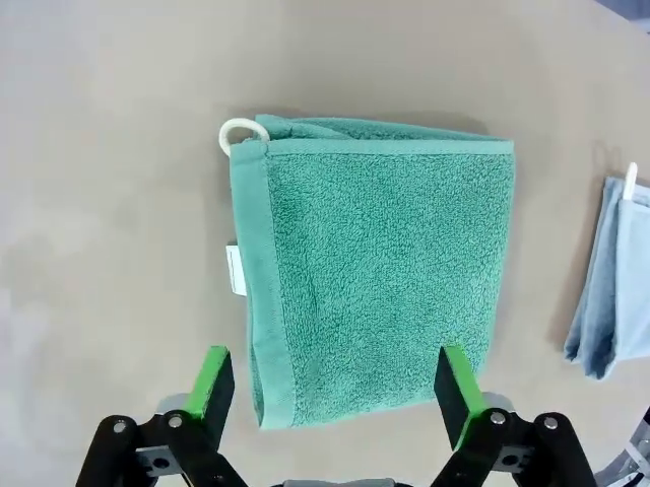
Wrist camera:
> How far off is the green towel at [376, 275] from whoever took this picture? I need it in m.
0.206 m
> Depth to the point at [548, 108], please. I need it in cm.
20.9 cm
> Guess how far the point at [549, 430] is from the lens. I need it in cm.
8.4 cm
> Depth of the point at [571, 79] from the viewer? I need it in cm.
20.3 cm
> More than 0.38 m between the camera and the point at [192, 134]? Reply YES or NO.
NO
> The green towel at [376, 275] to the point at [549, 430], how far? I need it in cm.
13.3 cm
